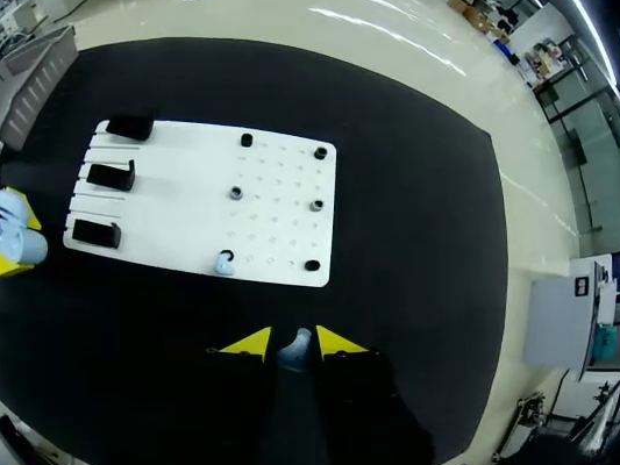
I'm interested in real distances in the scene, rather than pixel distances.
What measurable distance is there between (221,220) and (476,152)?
1.494 ft

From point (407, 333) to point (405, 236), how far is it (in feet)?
0.385

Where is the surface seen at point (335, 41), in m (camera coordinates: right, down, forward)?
(0.043, -0.305, 0.302)

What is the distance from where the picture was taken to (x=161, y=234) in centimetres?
20.3

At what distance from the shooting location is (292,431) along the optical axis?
0.203 meters

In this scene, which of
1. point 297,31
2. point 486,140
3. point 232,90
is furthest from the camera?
point 486,140

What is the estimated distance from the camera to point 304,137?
0.269 m

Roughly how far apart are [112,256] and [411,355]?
35.4cm

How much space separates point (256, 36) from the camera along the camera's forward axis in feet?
0.930

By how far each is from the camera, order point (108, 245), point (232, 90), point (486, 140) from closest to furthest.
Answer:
point (108, 245), point (232, 90), point (486, 140)

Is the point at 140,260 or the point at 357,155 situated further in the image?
the point at 357,155

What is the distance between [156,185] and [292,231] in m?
0.147

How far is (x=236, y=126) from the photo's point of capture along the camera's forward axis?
249 mm

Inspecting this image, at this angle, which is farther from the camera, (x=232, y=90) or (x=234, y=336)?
(x=232, y=90)

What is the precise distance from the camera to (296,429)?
205 millimetres

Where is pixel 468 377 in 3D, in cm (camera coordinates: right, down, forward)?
(25.7, 22.8, 28.3)

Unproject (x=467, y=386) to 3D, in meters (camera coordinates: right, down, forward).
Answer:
(0.259, 0.246, 0.280)

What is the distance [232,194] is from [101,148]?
179 mm

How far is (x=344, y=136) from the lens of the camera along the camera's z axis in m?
0.285

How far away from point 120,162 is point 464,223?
1.514 ft

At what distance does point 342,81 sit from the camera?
0.307 metres

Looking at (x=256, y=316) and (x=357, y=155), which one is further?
(x=357, y=155)

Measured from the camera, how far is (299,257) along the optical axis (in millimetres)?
237
